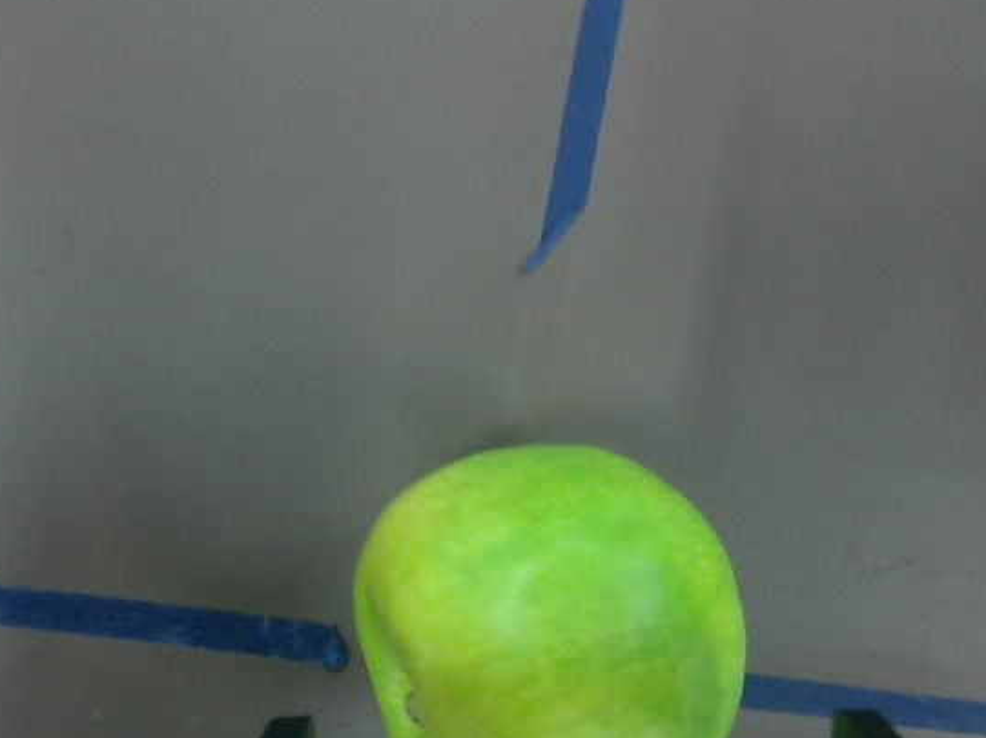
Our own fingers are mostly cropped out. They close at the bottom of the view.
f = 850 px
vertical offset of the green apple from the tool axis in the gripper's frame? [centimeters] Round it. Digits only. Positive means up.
2
